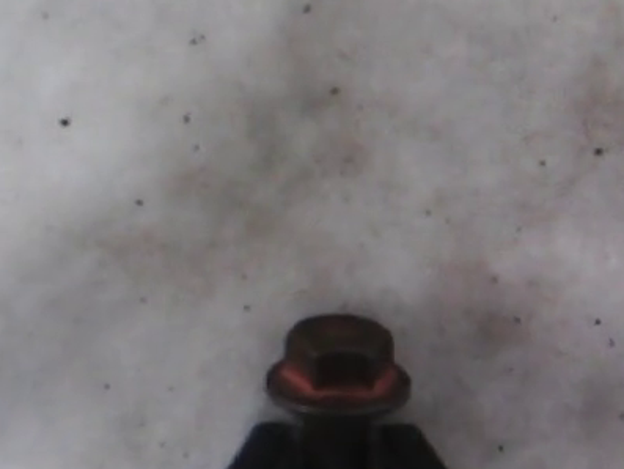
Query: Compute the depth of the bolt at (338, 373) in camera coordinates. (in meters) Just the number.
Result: 0.105
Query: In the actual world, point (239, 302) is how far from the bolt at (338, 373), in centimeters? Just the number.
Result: 1.9
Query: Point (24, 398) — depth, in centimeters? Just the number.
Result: 11.2
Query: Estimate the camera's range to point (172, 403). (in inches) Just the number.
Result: 4.5
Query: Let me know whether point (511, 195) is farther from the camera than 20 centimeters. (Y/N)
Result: N.
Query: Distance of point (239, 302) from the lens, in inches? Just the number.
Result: 4.5
